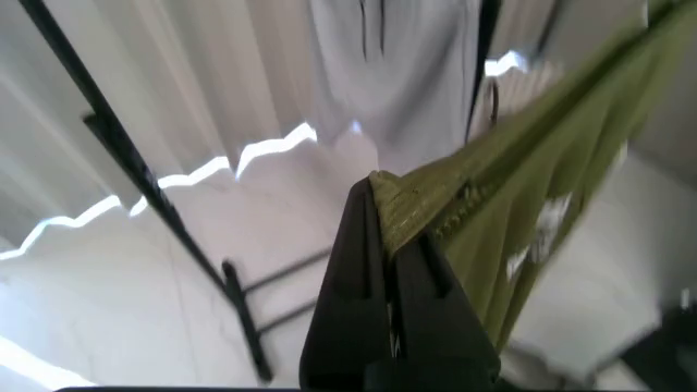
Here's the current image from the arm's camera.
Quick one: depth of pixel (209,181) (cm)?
143.0 cm from the camera.
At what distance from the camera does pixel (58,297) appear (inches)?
It's about 44.7 in away.
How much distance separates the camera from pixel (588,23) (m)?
It's roughly 1.435 m from the lens.
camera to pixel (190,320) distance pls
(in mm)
Depth: 1067 mm.
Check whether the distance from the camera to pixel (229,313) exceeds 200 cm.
no
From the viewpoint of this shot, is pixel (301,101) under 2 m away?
yes
